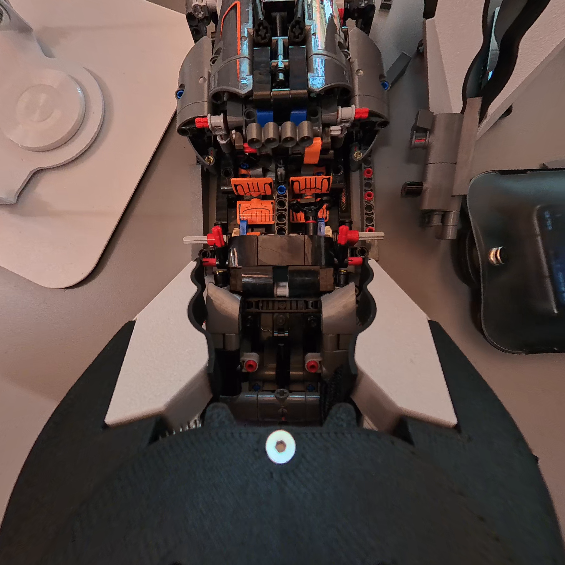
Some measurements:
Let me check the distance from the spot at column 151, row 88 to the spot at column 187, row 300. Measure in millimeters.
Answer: approximately 182mm
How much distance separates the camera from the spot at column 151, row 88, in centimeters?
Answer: approximately 17.6cm
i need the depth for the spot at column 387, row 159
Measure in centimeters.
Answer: approximately 16.7cm
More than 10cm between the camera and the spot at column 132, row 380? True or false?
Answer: false
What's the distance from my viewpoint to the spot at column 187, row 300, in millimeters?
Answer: approximately 96mm
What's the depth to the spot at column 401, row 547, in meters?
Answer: approximately 0.038m
